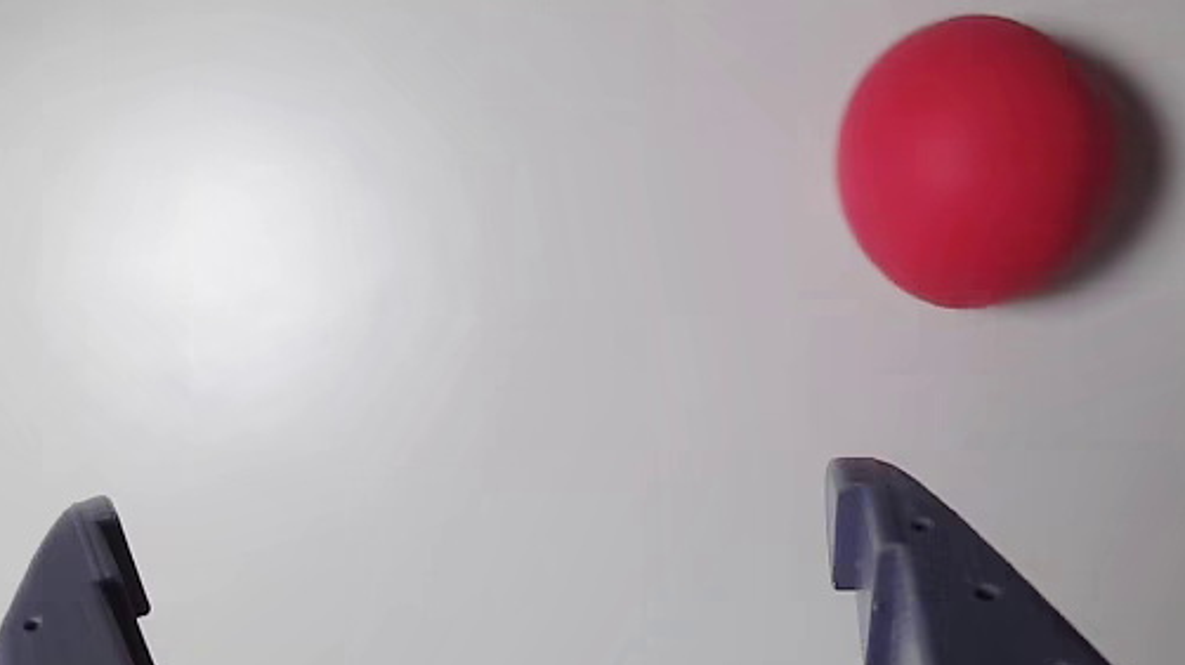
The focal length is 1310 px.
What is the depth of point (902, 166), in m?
0.246
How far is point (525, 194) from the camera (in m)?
0.302
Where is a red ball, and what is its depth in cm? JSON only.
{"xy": [976, 161], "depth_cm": 24.0}
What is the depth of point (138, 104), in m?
0.304
